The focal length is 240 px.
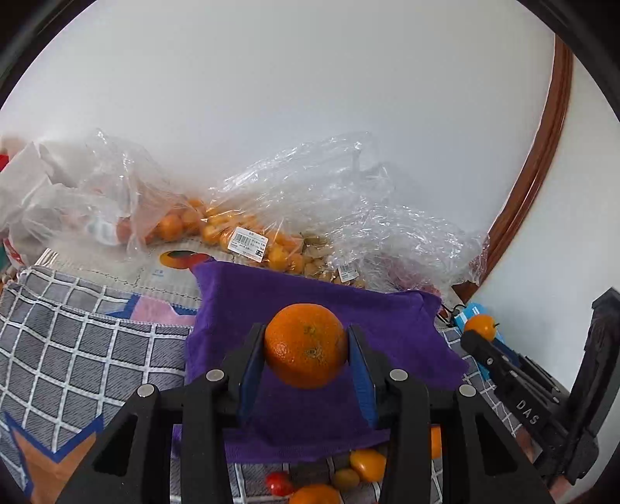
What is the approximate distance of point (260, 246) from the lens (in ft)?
1.100

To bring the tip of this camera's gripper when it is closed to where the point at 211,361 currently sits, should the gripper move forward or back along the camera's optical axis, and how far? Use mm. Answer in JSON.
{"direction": "forward", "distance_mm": 46}

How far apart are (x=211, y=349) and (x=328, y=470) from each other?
0.505 ft

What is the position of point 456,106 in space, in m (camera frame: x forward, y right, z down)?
(0.329, 0.307, -0.333)

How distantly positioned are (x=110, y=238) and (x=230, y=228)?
0.585ft

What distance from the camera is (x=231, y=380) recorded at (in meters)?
0.072

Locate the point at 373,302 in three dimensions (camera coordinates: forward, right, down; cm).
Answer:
(35.0, 10.1, 5.0)

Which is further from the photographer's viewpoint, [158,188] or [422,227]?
[422,227]

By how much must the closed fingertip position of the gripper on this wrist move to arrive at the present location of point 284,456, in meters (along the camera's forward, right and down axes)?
(0.008, -0.016, 0.106)

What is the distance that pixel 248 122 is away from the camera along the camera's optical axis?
321mm

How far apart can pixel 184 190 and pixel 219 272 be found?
21.4 centimetres

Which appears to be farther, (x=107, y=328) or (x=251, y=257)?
(x=251, y=257)

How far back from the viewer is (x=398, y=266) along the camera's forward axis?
374 millimetres

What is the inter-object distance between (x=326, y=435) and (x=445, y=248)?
26.9 centimetres

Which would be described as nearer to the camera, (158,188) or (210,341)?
(210,341)

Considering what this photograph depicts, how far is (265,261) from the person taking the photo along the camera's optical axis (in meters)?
0.337

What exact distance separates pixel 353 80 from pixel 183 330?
43.4cm

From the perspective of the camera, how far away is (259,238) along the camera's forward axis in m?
0.337

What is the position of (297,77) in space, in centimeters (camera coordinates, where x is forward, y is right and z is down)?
(28.6, -1.5, -30.2)

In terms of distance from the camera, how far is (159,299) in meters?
0.233

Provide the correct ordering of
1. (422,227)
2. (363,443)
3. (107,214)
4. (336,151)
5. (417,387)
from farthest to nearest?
(422,227) > (336,151) > (107,214) > (363,443) > (417,387)

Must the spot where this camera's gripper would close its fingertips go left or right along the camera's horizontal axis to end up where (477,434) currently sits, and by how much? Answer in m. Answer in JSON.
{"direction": "right", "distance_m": 0.050}

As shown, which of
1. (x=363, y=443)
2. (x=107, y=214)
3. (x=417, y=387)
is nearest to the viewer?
(x=417, y=387)

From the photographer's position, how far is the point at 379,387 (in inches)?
2.73

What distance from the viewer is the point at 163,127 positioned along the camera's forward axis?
0.291m

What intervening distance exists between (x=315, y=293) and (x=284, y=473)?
22.1cm

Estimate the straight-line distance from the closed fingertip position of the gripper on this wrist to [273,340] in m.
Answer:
0.033
